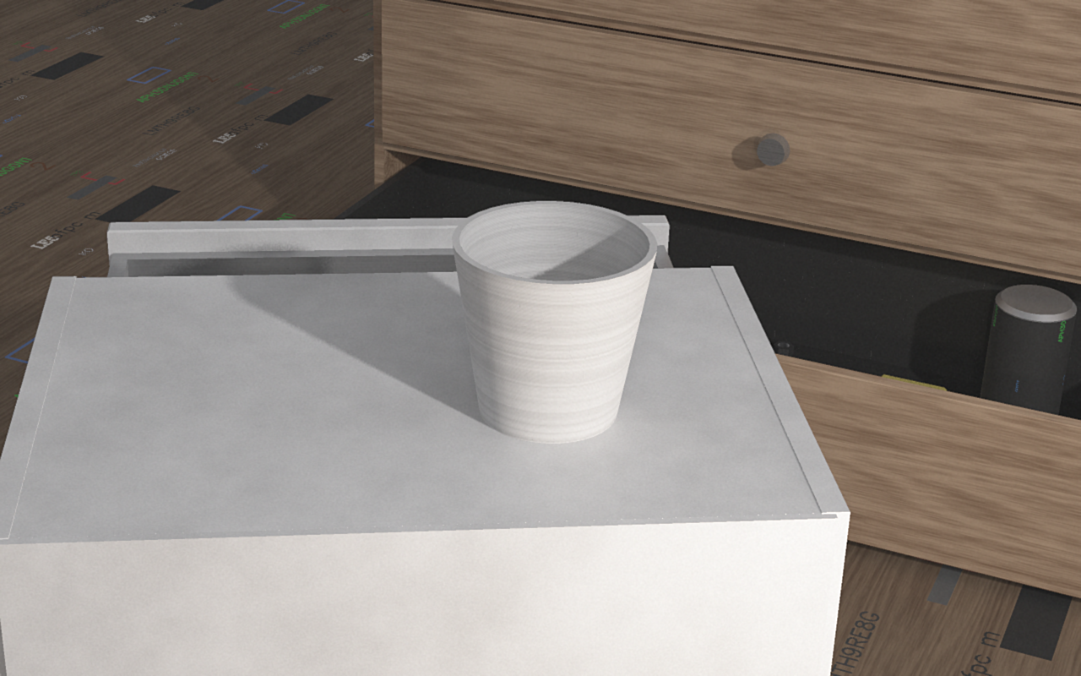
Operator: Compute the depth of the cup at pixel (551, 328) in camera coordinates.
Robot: Around 0.721 m.
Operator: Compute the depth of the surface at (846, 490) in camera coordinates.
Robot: Around 1.440 m.
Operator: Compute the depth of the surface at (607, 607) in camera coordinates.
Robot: Around 0.717 m.
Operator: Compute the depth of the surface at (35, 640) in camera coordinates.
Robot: Around 0.696 m.
